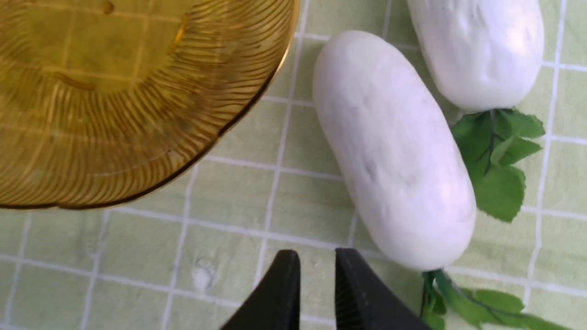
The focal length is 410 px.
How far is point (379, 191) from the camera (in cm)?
18.7
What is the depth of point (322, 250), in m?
0.231
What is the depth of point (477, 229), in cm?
22.4
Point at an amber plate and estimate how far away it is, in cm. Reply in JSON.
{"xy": [102, 140], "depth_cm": 24.2}
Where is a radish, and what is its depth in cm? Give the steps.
Location: (386, 129)
Edge pixels: (345, 32), (443, 266)
Apparent size = √((443 - 345)² + (266 - 32)²) = 254 px
True size ≈ 12.3 cm
Depth = focal length · true size / apparent size = 410 · 12.3 / 254 = 19.9 cm
